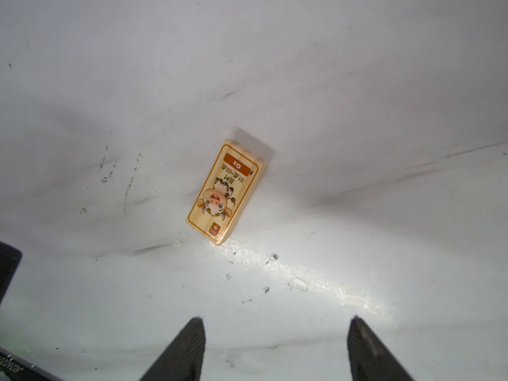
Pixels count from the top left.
Along the line the hand is pointing, how far ahead of the fingertips does the ox-printed block located at (227, 192) lie? Measure in inches. Leave out the unit.
Answer:
3.0
Is the ox-printed block located at (227, 192) within 0.6 inches of the gripper's line of approach? Return a boolean.
Answer:
False
